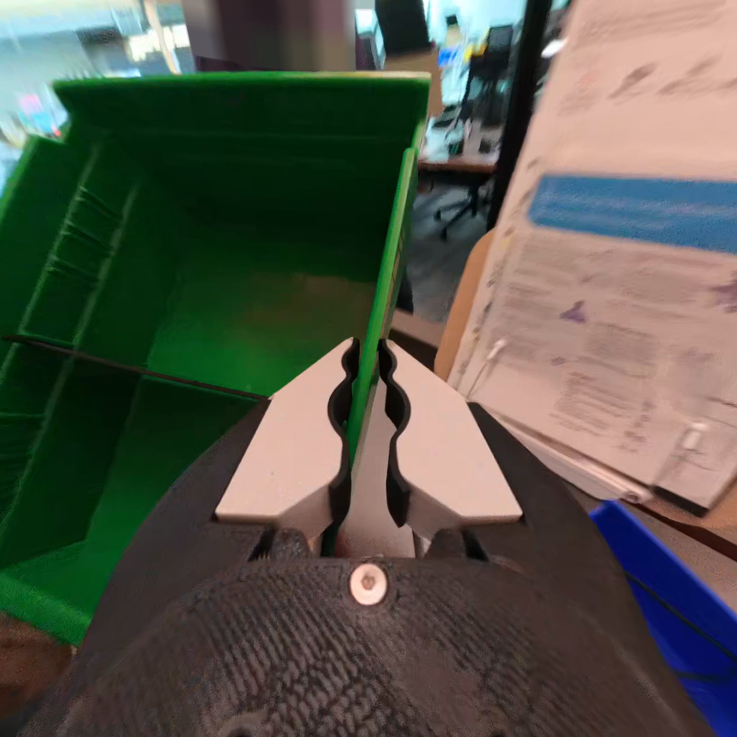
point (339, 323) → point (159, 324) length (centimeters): 14.2
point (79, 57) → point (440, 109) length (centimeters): 577.8
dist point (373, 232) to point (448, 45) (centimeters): 585.5
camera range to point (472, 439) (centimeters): 8.1
